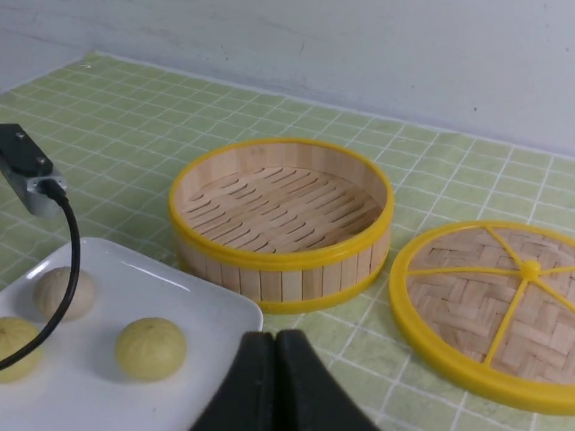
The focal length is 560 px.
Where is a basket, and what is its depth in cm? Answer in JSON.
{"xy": [283, 200], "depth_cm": 61.3}
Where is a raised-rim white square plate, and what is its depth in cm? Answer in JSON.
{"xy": [75, 401], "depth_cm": 43.2}
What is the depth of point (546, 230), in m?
0.545
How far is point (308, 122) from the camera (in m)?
0.829
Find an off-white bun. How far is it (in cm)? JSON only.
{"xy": [53, 281], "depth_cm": 48.6}
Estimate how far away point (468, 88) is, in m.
0.761
